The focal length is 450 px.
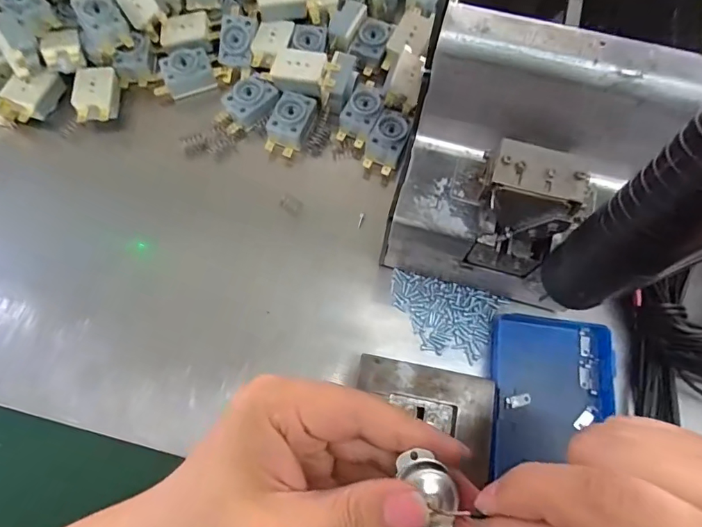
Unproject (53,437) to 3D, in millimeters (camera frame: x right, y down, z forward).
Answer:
(-605, 353, 917)

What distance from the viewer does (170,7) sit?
0.359 metres

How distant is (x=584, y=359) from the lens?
11.31 inches

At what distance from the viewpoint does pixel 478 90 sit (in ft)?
0.713

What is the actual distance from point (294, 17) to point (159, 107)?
0.428ft

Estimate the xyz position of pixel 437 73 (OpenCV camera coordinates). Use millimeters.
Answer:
(41, -89, 212)

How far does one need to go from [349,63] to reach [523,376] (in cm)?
25.3

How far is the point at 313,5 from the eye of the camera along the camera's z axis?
1.196 ft

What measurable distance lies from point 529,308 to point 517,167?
4.78 inches

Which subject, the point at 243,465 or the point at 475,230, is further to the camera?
the point at 475,230

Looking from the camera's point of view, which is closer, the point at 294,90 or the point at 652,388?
the point at 652,388

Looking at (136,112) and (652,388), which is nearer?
(652,388)

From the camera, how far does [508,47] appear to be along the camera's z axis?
0.635ft

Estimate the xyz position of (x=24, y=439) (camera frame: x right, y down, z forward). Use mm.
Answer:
(-641, 345, 887)

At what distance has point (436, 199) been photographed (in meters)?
0.239

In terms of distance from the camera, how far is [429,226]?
23.5 centimetres

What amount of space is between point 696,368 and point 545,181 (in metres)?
0.160

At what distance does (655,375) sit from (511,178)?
16.3cm

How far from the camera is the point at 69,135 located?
1.134 feet

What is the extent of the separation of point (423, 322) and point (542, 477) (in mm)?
157

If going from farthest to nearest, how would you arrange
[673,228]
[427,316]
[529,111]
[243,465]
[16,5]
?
1. [16,5]
2. [427,316]
3. [529,111]
4. [243,465]
5. [673,228]

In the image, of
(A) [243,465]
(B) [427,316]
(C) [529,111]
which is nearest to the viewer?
(A) [243,465]

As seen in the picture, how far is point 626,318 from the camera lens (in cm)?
29.4
